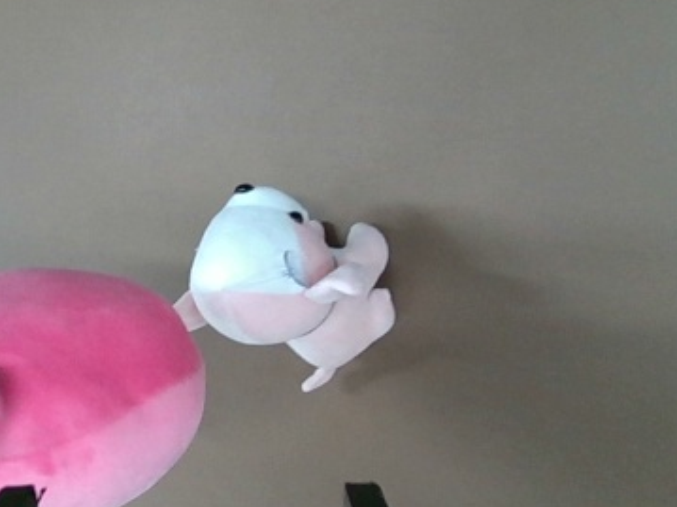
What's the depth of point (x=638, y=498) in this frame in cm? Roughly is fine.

55

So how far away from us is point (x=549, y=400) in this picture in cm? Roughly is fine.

57

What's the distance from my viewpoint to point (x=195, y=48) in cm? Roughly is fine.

68

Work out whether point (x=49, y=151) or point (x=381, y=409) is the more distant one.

point (x=49, y=151)

